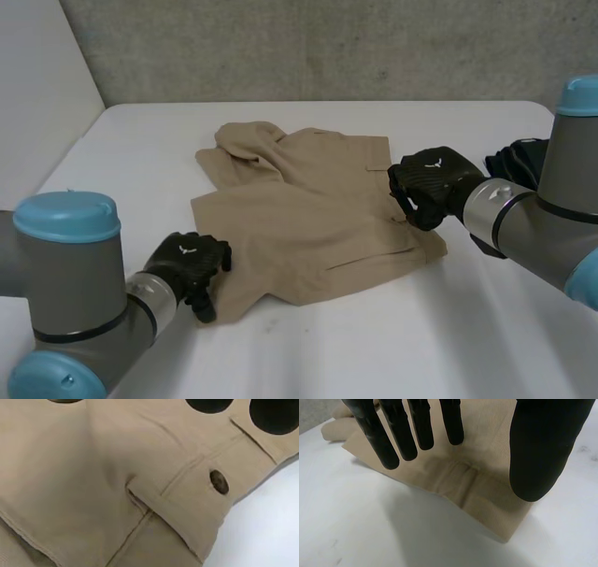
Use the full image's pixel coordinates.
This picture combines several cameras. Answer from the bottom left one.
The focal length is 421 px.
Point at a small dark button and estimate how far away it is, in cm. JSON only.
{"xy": [217, 481], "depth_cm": 31.2}
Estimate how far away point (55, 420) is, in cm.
27.6
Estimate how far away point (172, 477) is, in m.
0.292
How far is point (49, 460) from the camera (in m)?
0.251
